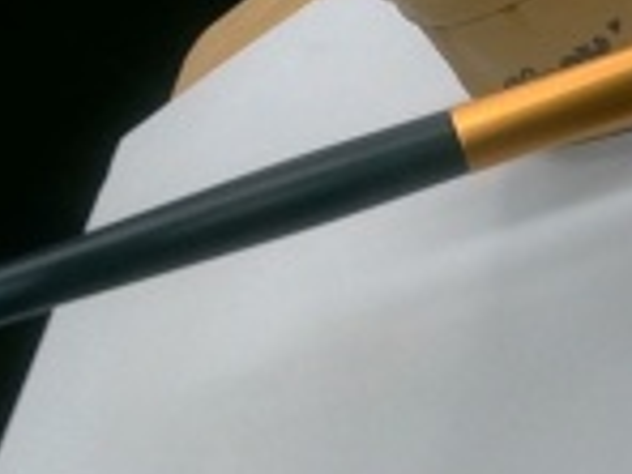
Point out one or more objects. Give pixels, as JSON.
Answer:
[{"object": "brush", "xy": [305, 190]}]

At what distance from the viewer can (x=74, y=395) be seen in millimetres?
458

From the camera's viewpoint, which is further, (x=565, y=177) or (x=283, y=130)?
(x=283, y=130)

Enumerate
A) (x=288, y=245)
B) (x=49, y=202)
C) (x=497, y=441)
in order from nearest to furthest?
(x=497, y=441) → (x=288, y=245) → (x=49, y=202)

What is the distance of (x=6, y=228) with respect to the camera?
1.25 metres

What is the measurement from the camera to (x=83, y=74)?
139.8 centimetres

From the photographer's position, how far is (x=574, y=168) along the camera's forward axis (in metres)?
0.27

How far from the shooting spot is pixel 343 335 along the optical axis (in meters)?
0.31

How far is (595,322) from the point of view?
23.6cm

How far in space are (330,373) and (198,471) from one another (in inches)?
2.75

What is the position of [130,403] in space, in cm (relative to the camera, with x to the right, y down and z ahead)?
(-8.2, 7.3, 40.8)

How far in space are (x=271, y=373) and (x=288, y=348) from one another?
0.036 feet

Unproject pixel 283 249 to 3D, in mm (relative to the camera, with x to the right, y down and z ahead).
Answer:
(-13, 5, 371)

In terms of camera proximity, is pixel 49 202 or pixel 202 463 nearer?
pixel 202 463

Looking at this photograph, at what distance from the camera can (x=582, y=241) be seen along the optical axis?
0.25m

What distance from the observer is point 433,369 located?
0.27m

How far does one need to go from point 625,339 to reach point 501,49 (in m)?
0.08

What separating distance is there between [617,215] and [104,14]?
1.31 meters
